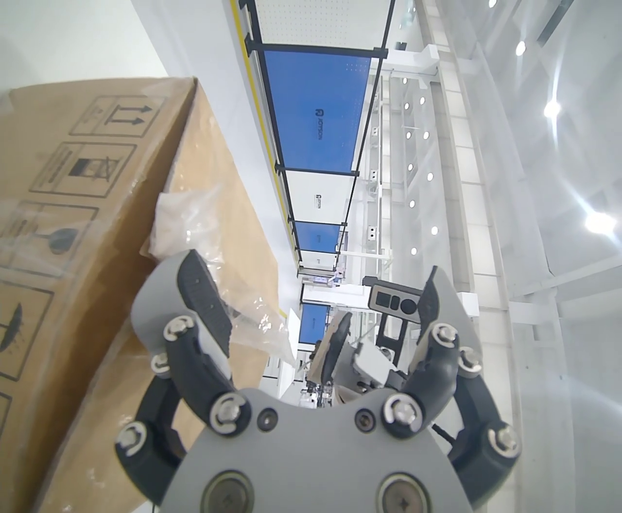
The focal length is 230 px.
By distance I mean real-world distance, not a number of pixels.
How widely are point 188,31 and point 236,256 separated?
1633mm

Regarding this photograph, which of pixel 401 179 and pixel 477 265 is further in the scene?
pixel 401 179

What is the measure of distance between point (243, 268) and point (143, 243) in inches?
4.36

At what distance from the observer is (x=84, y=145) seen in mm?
110

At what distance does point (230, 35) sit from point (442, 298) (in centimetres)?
224.6

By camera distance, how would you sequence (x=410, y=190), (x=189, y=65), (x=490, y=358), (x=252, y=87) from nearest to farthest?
(x=189, y=65), (x=252, y=87), (x=490, y=358), (x=410, y=190)

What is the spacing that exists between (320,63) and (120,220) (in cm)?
247.3

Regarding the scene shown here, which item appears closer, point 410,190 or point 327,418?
point 327,418

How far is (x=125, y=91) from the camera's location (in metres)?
0.13

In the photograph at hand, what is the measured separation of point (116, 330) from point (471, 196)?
642.0 centimetres

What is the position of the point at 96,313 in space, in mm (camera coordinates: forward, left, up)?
(90, 90, -23)

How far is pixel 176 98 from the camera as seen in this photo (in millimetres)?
125

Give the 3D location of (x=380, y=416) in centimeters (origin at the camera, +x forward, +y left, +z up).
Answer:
(6.0, -1.7, -4.2)

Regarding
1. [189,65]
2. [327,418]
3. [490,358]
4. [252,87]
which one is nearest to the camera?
[327,418]

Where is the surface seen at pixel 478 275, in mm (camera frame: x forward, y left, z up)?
(4738, -3335, -400)

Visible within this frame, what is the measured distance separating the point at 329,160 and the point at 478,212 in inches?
160.46

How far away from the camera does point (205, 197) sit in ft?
0.43

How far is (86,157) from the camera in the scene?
0.11m

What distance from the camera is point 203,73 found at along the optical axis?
1331 mm

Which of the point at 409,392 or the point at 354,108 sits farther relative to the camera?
the point at 354,108

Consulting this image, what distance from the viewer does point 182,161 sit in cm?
12.7

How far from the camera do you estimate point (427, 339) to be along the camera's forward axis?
0.08 metres

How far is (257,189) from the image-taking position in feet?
8.44
